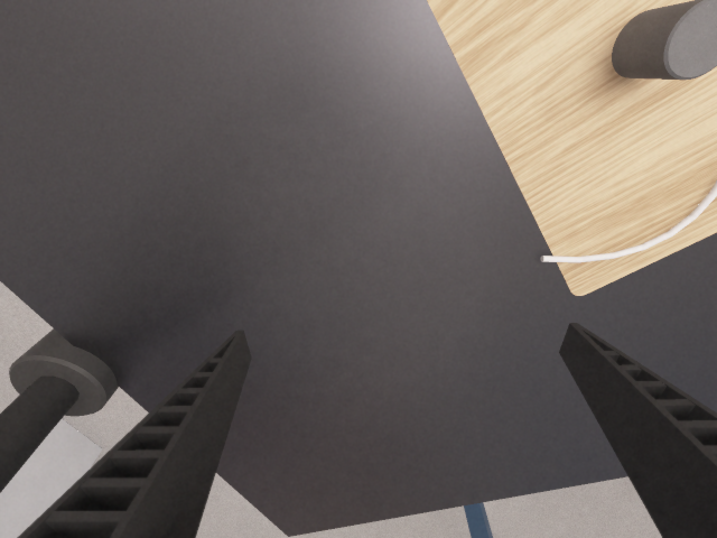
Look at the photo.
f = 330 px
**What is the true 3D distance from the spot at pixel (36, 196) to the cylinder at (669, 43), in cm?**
roughly 41.2 cm

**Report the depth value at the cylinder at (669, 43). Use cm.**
roughly 16.5 cm

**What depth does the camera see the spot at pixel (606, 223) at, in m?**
roughly 0.260 m

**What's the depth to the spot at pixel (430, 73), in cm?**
roughly 20.9 cm

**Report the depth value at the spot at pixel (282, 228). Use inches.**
roughly 10.4 in

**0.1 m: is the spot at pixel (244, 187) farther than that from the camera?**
yes

